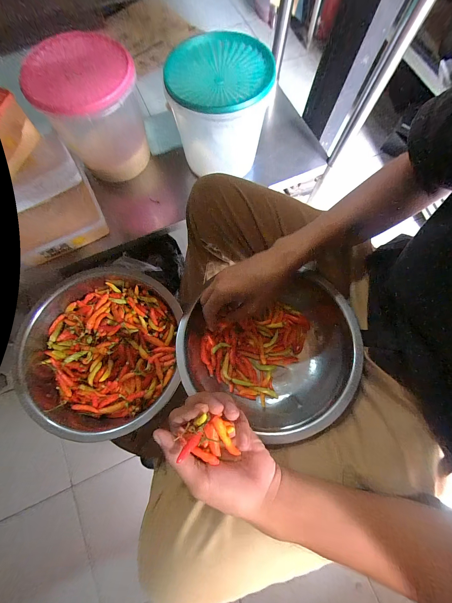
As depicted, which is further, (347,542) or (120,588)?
(120,588)

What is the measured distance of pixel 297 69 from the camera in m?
1.399

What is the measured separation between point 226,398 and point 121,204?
0.745m

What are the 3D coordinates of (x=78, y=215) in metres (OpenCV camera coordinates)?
(-0.416, -0.244, 0.690)

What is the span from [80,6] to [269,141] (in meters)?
0.691

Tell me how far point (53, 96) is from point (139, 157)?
236mm

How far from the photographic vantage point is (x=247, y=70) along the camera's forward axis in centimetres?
56.4

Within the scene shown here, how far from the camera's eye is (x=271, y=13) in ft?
4.722

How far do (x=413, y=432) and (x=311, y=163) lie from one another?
76.1 cm

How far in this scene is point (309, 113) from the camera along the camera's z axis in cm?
104.9

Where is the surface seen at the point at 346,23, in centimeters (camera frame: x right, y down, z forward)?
(38.3, -88.2, 77.5)

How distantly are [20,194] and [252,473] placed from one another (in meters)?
0.790

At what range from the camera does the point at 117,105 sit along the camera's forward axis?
0.545 metres

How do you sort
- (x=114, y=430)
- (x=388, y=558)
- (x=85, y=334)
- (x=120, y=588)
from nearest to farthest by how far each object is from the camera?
(x=388, y=558) < (x=114, y=430) < (x=85, y=334) < (x=120, y=588)

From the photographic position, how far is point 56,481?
861 mm

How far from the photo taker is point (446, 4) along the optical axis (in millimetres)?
833

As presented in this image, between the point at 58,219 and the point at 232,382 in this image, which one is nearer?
the point at 232,382

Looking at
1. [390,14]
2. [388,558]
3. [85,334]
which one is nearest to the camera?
[388,558]

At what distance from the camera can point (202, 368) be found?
0.452 m

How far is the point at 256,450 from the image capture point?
280 mm

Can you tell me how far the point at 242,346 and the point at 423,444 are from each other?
28.6 cm

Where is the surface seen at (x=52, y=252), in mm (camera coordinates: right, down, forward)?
(-465, -130, 651)

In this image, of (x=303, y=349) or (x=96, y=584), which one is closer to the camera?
(x=303, y=349)
